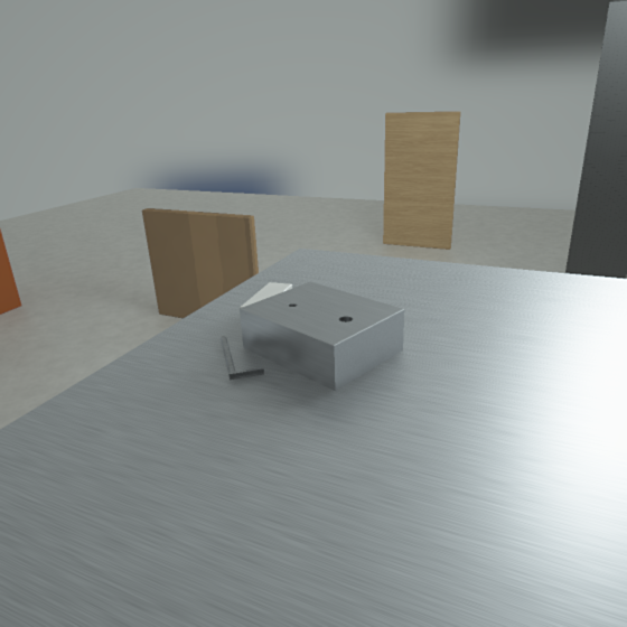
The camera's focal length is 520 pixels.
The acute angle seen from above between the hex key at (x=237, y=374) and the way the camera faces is 14°.
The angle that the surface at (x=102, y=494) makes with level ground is 0°.
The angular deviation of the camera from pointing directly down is 67°.
